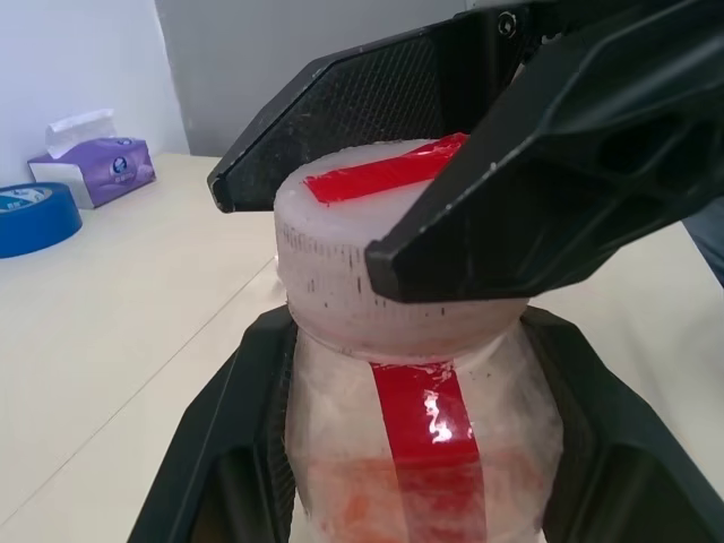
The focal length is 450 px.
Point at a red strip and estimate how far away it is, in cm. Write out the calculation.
Pixel: (436, 455)
Opposite edges: (394, 460), (475, 442)
Size in the image = √((475 − 394)² + (460 − 442)²) = 83 px
Real size ≈ 1.1 cm
Depth = focal length × real size ÷ size in the image = 450 × 1.1 ÷ 83 = 6.0 cm
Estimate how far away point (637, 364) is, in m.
0.286
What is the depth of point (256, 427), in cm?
6.0
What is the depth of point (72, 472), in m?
0.245
